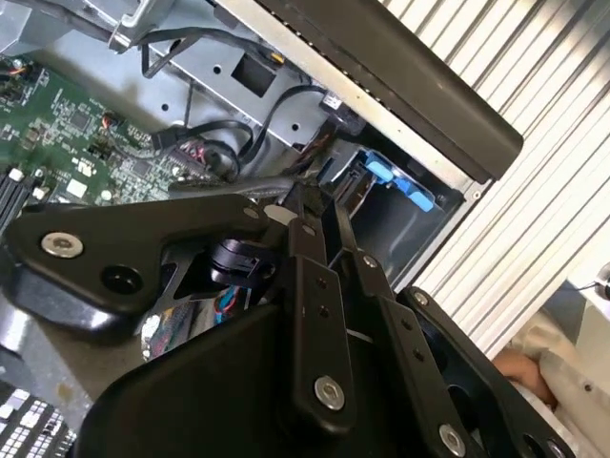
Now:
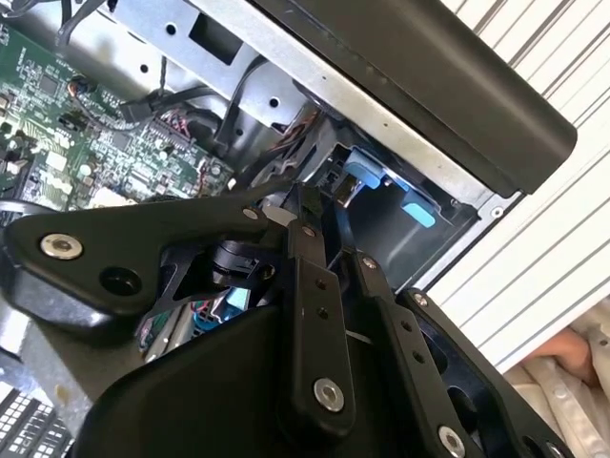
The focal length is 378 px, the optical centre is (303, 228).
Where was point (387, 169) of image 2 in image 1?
[395, 167]
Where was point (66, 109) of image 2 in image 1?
[92, 141]
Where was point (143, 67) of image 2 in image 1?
[164, 106]
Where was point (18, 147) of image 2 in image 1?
[42, 175]
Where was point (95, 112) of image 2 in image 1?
[120, 143]
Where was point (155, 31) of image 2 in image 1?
[204, 72]
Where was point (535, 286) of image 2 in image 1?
[495, 292]
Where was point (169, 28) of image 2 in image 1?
[215, 69]
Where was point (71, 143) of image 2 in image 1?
[93, 172]
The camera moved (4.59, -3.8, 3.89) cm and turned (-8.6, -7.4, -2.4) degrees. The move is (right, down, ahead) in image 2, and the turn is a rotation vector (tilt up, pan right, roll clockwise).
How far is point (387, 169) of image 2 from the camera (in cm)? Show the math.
Match in image 1: (395, 167)
Lens distortion: small
Corrected for the turn = (395, 167) rotated by (8.6, 7.4, 2.4) degrees = (457, 108)
Disparity in x = 457 - 387 = 70 px
Pixels from centre = 457 - 303 = 154 px
Depth = (focal length · move right - pixels from centre · move ahead) / disparity = (378 · 4.59 - 154 · 3.89) / 70 = (1735.02 - 599.06) / 70 = 1135.96 / 70 = 16.2 cm
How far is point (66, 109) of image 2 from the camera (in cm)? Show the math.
Match in image 1: (92, 141)
Lens distortion: small
Corrected for the turn = (92, 141) rotated by (8.6, 7.4, 2.4) degrees = (149, 78)
Disparity in x = 149 - 66 = 83 px
Pixels from centre = 149 - 303 = -154 px
Depth = (focal length · move right - pixels from centre · move ahead) / disparity = (378 · 4.59 - (-154) · 3.89) / 83 = (1735.02 - (-599.06)) / 83 = 2334.08 / 83 = 28.1 cm
